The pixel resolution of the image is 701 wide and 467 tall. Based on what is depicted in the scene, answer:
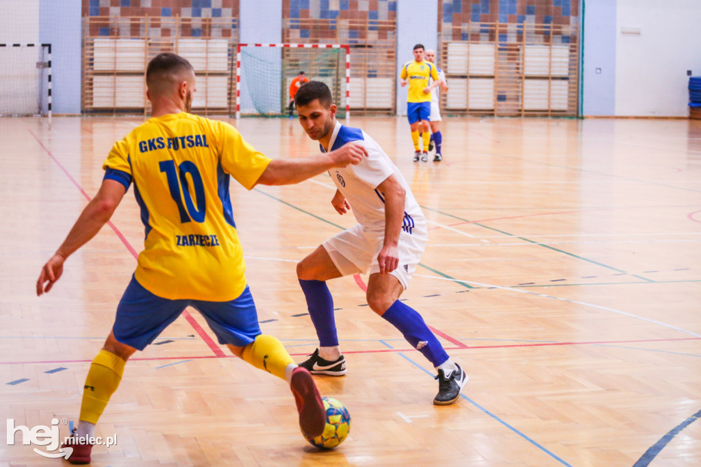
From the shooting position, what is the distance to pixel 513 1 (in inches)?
1136

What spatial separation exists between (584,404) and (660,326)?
5.16 ft

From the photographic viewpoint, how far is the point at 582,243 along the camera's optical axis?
7.91 meters

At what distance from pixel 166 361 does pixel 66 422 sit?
901mm

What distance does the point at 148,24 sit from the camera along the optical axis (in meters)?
26.5

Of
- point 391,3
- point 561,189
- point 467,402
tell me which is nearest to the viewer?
point 467,402

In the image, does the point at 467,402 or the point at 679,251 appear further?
the point at 679,251

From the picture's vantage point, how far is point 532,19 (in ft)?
95.0

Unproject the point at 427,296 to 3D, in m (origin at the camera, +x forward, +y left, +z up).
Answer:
(5.93, -0.55, -0.45)

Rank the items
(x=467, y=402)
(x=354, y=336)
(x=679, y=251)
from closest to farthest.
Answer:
(x=467, y=402) < (x=354, y=336) < (x=679, y=251)

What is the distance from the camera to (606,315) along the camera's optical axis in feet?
17.8

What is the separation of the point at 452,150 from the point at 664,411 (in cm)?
1396

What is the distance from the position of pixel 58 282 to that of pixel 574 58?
2650 centimetres

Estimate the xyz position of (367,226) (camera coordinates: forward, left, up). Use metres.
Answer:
(4.24, -0.09, 0.04)

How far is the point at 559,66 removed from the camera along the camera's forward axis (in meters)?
29.4

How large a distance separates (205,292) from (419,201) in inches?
294

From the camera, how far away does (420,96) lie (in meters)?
14.9

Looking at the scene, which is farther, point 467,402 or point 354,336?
point 354,336

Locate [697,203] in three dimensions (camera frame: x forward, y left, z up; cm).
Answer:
(1051, -440, 38)

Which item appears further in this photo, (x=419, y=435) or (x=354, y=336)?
(x=354, y=336)

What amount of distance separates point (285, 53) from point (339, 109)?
259 cm

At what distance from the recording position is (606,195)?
36.4ft

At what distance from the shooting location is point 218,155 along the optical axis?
10.3 feet
